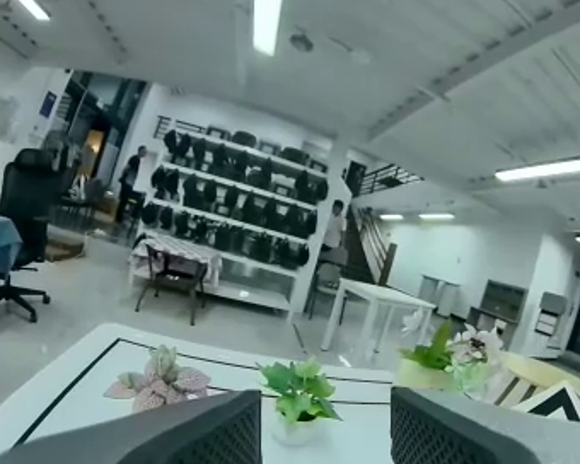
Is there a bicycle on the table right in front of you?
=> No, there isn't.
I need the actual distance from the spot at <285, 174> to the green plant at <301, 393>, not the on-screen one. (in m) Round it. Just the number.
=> 3.2
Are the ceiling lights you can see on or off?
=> On
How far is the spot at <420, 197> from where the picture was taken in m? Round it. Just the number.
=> 4.9
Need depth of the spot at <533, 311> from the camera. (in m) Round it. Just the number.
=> 3.2
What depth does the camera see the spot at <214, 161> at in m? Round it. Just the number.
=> 3.0
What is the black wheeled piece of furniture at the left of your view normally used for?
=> Sitting
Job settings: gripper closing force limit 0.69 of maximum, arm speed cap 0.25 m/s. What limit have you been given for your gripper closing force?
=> 0.69 of maximum
